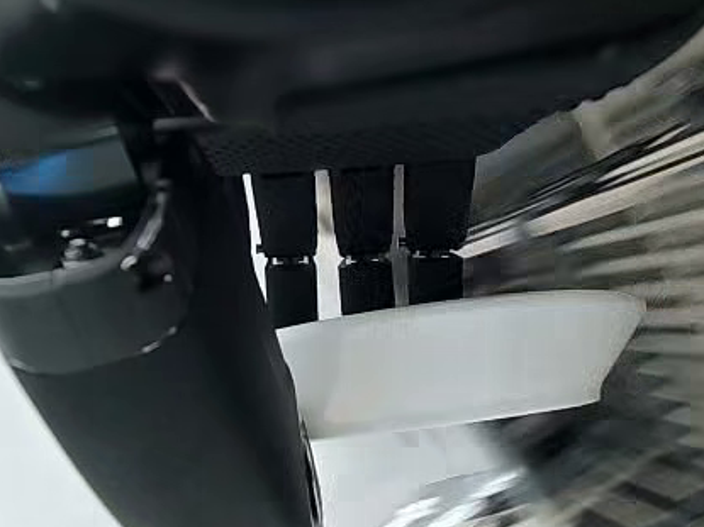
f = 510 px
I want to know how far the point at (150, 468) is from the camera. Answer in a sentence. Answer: From where the picture was taken, the point at (150, 468) is about 0.059 m away.
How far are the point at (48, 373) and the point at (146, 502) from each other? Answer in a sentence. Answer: The point at (48, 373) and the point at (146, 502) sit about 0.023 m from each other.
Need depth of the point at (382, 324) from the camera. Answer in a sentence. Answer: The estimated depth of the point at (382, 324) from the camera is 0.120 m.
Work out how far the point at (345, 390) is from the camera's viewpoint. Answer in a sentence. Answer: The point at (345, 390) is at a depth of 0.118 m.
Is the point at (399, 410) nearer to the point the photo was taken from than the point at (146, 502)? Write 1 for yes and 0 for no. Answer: 0
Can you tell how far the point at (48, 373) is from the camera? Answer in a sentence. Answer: Looking through the camera, the point at (48, 373) is about 0.051 m away.
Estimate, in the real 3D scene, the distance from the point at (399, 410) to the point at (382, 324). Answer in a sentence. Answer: The 3D distance between the point at (399, 410) and the point at (382, 324) comes to 0.021 m.
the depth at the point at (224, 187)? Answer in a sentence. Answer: Looking through the camera, the point at (224, 187) is about 0.063 m away.
